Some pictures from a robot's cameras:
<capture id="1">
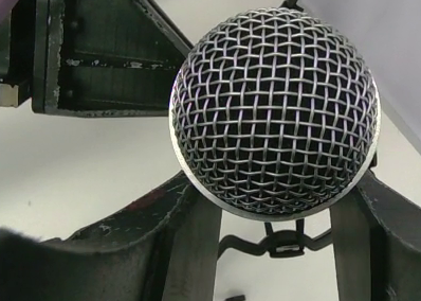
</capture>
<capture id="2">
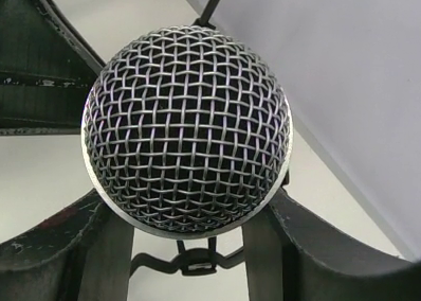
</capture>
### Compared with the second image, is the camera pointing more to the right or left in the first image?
left

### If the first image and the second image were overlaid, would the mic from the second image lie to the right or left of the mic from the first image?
left

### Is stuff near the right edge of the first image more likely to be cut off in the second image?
no

